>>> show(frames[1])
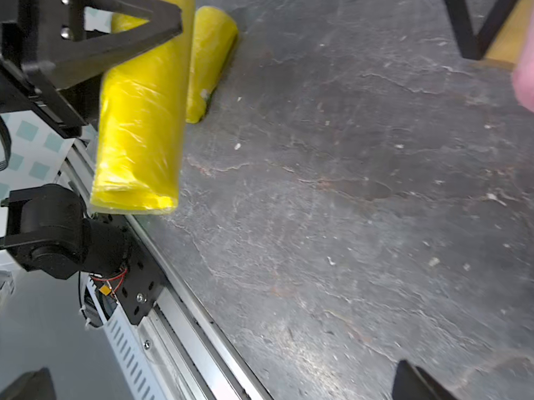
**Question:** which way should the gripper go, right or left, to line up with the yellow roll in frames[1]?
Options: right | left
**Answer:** left

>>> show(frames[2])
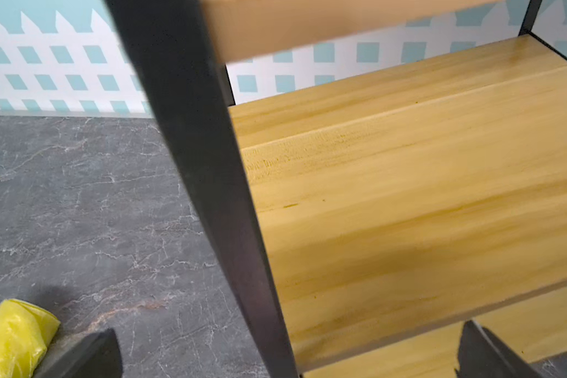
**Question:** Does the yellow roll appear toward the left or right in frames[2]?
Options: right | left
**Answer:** left

